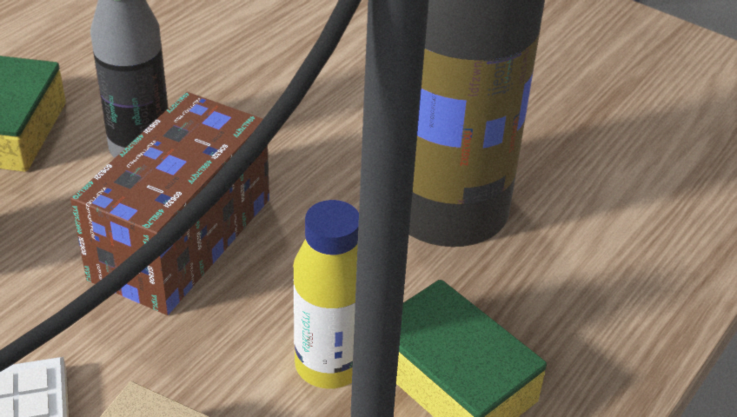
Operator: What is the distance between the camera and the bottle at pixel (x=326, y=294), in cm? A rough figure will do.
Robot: The camera is 61 centimeters from the bottle at pixel (x=326, y=294).
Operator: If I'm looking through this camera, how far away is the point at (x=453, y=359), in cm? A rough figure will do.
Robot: About 64 centimeters from the camera.
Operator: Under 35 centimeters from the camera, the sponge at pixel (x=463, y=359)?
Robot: No
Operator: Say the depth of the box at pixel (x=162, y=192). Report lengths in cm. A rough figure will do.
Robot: It's 68 centimeters away.
